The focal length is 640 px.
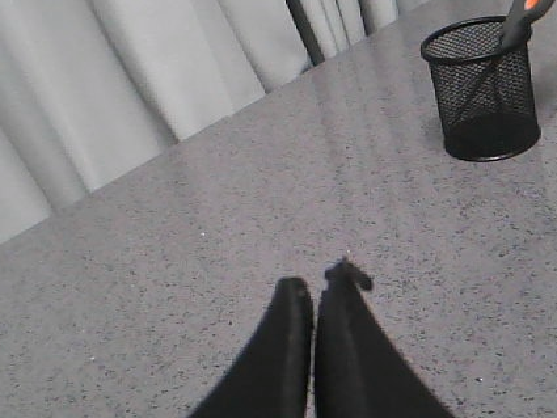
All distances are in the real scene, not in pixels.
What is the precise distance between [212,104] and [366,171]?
25.0cm

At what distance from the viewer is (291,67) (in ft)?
2.81

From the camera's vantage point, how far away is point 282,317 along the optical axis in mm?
97

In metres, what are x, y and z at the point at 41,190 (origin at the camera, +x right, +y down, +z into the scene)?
(-0.241, -0.020, 0.678)

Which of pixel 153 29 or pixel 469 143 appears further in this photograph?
pixel 153 29

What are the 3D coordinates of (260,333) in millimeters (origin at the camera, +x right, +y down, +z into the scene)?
(-2, 17, 93)

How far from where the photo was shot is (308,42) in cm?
86.4

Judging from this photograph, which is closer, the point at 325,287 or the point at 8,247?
the point at 325,287

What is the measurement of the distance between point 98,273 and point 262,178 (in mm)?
167

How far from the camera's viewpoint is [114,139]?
694 millimetres

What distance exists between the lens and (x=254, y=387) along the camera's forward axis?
0.262ft

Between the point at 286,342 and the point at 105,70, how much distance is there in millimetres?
628

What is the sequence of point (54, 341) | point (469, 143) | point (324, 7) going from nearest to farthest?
point (54, 341), point (469, 143), point (324, 7)

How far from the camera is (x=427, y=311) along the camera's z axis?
0.41 m

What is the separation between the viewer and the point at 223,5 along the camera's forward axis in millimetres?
774

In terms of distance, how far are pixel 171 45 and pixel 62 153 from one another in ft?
0.53

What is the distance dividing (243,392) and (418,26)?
832 mm

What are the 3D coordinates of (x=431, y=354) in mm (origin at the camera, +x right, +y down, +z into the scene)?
(90, 84, 384)

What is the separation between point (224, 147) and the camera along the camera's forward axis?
2.295 ft

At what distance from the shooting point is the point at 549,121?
0.55 m

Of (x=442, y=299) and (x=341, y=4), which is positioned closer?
(x=442, y=299)

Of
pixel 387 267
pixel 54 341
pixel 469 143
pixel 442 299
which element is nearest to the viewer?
pixel 442 299

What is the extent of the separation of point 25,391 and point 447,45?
1.361 feet
